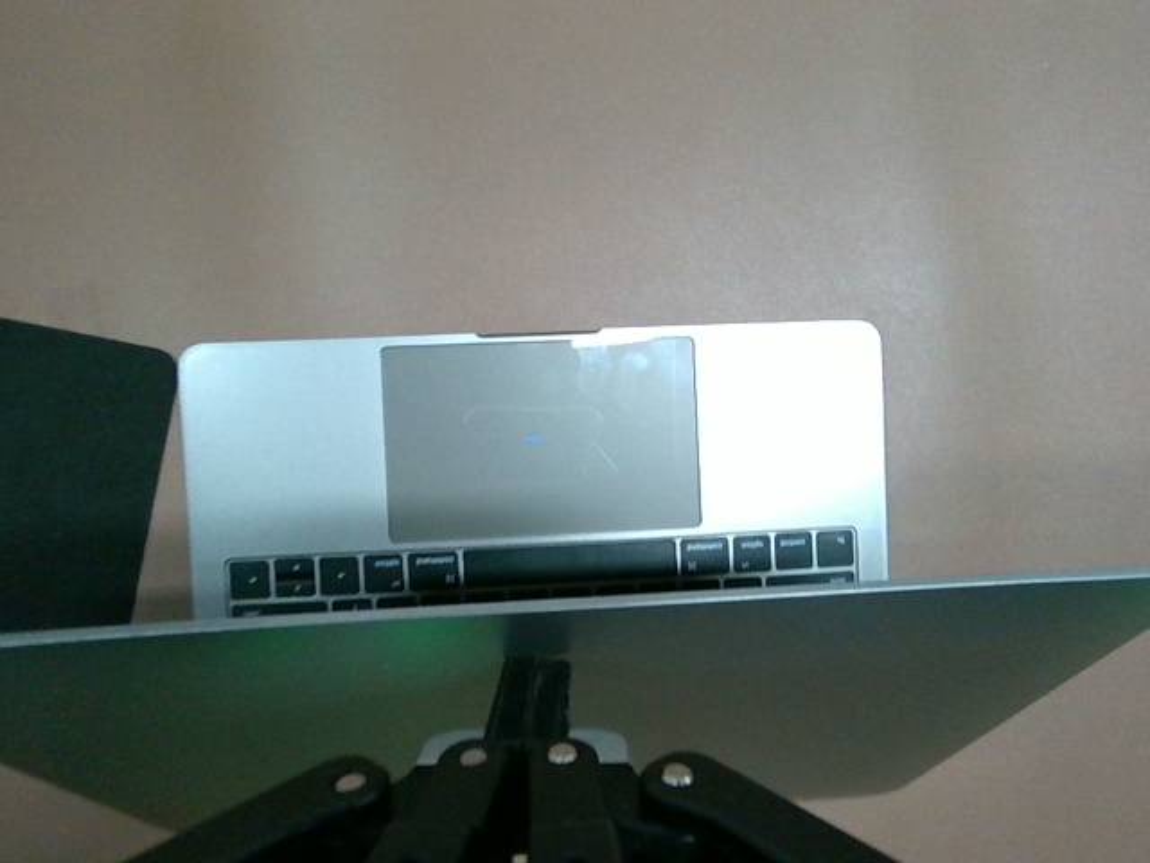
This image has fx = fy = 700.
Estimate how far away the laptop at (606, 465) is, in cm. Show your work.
Actual size ~ 30.4 cm
Opposite edges: (187, 481), (883, 455)
Size in the image = sqrt((883 - 187)**2 + (481 - 455)**2) = 696 px
Depth = focal length * actual size / size in the image = 700 * 30.4 / 696 = 30.6 cm
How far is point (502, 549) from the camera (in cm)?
30.0
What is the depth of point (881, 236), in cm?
31.5
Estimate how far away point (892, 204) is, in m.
0.315
